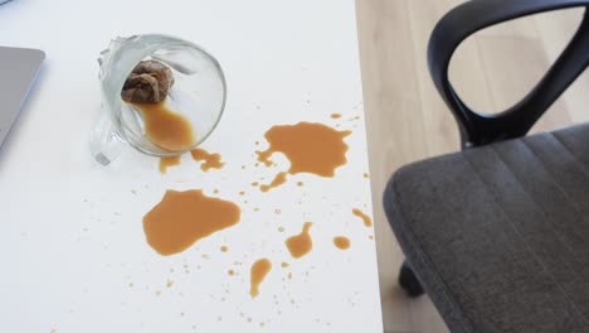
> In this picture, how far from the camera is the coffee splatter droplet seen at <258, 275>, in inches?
16.3in
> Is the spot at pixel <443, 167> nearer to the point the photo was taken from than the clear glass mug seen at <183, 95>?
Nope
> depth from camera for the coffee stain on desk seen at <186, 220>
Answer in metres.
0.440m
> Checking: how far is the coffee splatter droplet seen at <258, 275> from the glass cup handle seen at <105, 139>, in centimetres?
16.3cm
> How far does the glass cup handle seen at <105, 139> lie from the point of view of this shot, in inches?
18.4in
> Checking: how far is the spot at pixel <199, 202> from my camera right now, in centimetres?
44.9cm
